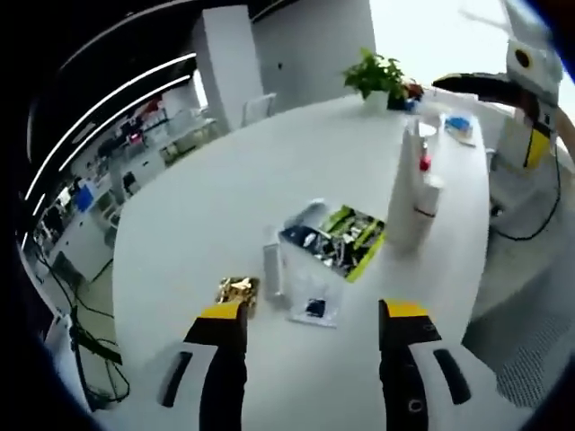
Input: How far is pixel (422, 260) from where the picture was taken? No need to be exact.
Output: 0.23 m.
Input: Report the depth value at the white table at (216, 206). No need to be exact.
Output: 0.41 m.
Input: Camera-to-gold jar at (238, 289) range? No need to be exact.
Output: 0.25 m.
Input: Find the distance between the small red-capped bottle at (425, 163) and the camera. No need to be exact.
Output: 0.19 m.
Input: Out of the potted plant at (376, 72) and the small white bottle at (272, 266), which one is the farther away?
Output: The potted plant.
Input: Depth estimate for the tall white tube at (406, 193), please. No need to be exact.
Output: 0.17 m.
